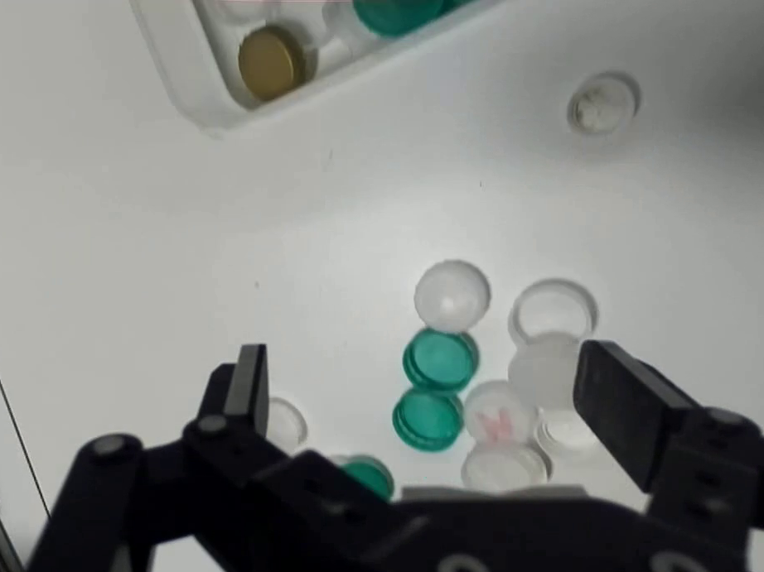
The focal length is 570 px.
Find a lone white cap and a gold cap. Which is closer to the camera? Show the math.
Lone white cap: at (603, 103), depth ≈ 25.9 cm
Gold cap: at (270, 63), depth ≈ 29.7 cm
Depths: 25.9 < 29.7
Closer: lone white cap
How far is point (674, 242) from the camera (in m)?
0.265
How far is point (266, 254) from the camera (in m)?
0.357
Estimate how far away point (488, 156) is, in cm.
28.6
